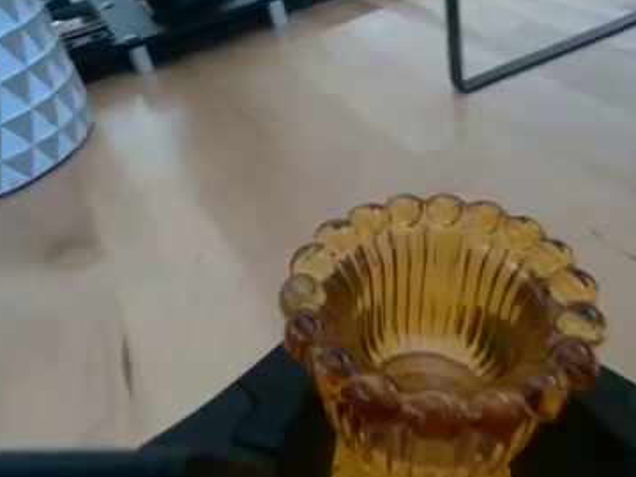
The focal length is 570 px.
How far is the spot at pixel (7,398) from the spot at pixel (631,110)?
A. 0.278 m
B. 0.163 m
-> A. 0.278 m
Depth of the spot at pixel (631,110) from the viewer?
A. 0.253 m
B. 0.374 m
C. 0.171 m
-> A. 0.253 m
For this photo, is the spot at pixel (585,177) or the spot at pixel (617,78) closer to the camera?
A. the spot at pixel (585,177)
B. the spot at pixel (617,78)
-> A. the spot at pixel (585,177)
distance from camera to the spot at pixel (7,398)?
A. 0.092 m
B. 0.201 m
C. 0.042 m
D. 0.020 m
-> B. 0.201 m
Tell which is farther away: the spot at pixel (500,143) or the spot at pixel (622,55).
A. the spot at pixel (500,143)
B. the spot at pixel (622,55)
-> B. the spot at pixel (622,55)
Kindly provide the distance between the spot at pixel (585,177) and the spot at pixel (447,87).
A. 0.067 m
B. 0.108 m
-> B. 0.108 m
